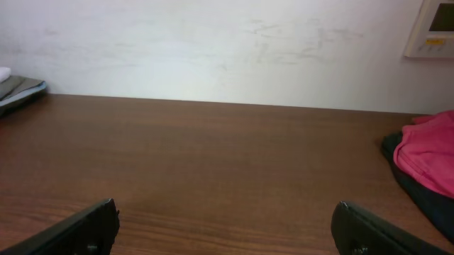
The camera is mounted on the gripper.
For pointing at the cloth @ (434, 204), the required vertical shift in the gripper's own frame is down.
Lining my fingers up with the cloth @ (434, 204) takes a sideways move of 28.5 cm to the right.
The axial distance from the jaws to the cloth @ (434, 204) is 17.0 cm.
